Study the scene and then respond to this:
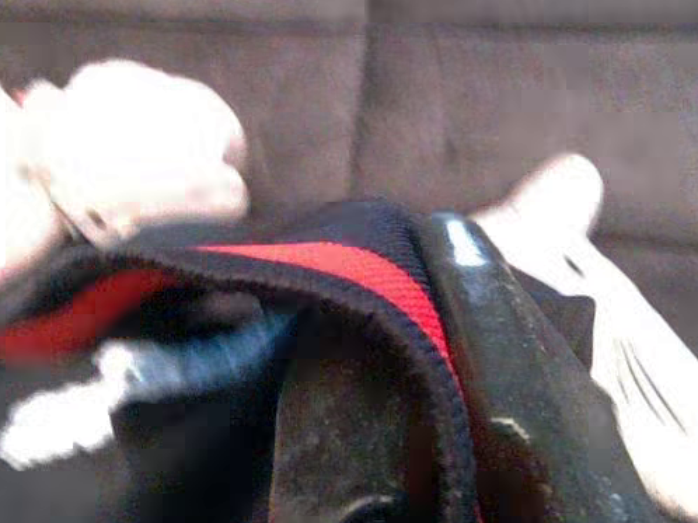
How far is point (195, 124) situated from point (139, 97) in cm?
8.7

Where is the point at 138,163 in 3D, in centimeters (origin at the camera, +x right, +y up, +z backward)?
(-28.0, 13.1, -74.2)

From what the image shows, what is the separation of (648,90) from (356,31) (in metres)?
0.432

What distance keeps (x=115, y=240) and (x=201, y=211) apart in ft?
0.452

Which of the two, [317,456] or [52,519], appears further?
[52,519]

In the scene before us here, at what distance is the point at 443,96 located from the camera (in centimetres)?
86.8

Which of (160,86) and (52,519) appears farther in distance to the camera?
(160,86)

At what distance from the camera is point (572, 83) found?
2.707 ft

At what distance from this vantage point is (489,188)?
0.861 meters

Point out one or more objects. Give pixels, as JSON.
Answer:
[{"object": "red-trimmed cloth", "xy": [334, 269]}]

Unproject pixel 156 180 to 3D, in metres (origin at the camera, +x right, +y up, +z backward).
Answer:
(-0.256, 0.108, -0.743)

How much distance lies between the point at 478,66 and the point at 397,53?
12.6 centimetres

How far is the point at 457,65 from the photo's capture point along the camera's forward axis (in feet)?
2.826

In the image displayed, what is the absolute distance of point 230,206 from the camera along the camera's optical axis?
0.770 meters

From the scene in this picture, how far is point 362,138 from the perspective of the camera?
0.913 m

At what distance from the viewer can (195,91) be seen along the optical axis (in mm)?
765

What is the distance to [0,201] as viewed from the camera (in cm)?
72.5
